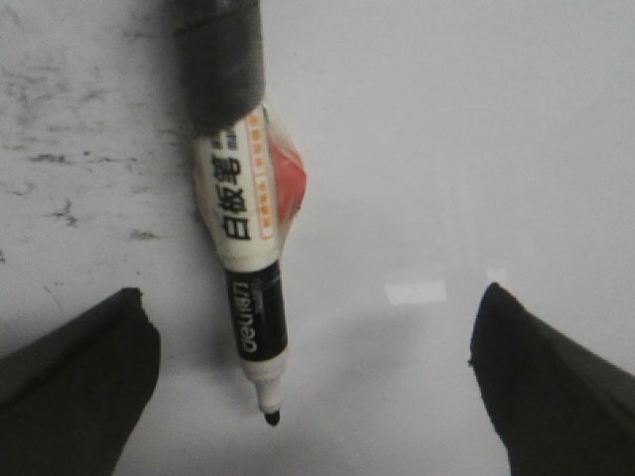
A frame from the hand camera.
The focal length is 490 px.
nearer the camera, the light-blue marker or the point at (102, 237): No light-blue marker visible
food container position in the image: Food container not found
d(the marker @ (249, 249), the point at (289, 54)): 2.1 inches
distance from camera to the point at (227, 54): 3.9 inches
